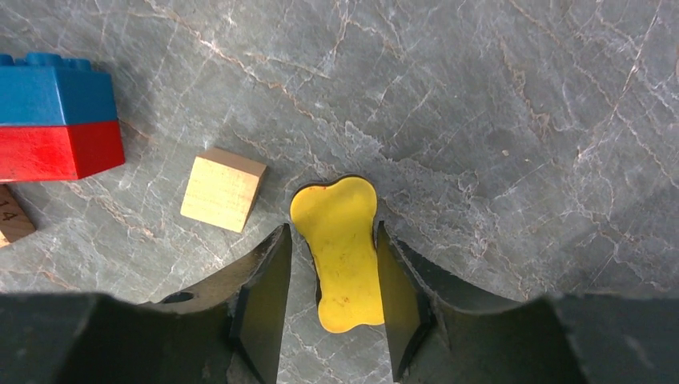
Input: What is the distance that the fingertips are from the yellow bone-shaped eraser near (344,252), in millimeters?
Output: 10 millimeters
